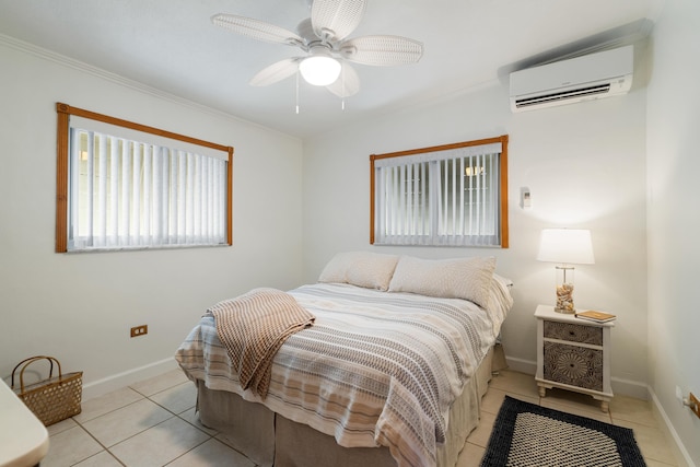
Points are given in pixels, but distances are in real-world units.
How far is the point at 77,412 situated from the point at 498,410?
2.85m

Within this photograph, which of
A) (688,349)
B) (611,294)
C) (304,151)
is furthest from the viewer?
(304,151)

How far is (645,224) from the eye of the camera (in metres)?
2.28

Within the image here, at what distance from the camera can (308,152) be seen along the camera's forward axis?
4250mm

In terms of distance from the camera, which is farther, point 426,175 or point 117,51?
point 426,175

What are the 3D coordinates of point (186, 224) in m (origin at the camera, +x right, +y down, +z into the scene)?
(-1.60, -0.09, 3.06)

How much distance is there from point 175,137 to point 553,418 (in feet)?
12.2

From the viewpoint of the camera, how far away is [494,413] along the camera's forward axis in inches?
82.2

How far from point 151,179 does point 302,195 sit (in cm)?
188

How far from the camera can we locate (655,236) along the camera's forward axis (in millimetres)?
2098

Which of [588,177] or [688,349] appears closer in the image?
[688,349]

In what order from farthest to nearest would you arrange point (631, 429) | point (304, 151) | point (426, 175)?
point (304, 151), point (426, 175), point (631, 429)

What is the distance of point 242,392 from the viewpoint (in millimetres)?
1651

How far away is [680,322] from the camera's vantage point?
5.51 feet

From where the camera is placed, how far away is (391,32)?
2.05m

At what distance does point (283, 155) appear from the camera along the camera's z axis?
4.05m

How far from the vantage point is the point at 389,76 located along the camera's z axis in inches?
104

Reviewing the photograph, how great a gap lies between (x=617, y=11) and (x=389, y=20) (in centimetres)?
141

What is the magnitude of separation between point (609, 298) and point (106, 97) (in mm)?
4226

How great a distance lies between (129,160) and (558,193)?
358 cm

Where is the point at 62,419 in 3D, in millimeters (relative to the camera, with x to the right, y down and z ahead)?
(-1880, 1217, 2053)

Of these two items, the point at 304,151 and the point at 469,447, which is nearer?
the point at 469,447

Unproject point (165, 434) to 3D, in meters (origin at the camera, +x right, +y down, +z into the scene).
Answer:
(-1.12, 1.22, 1.91)
